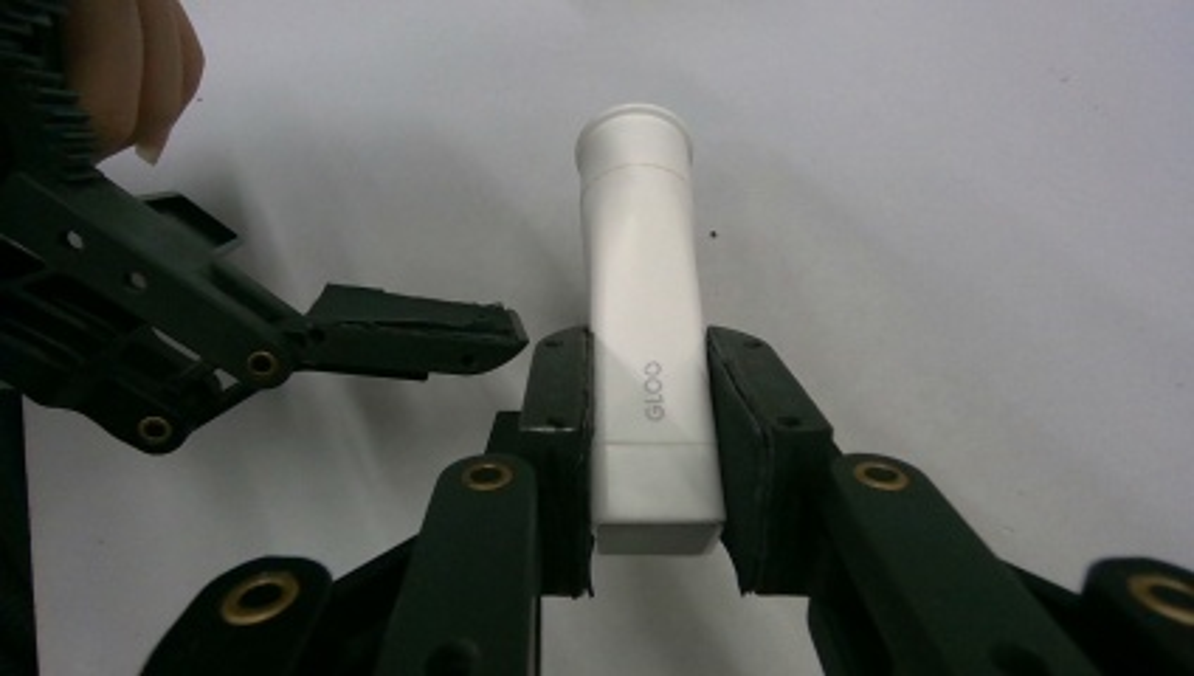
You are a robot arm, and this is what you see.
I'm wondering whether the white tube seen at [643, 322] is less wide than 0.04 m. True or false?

True.

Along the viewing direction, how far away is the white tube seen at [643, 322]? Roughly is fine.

About 3 in.

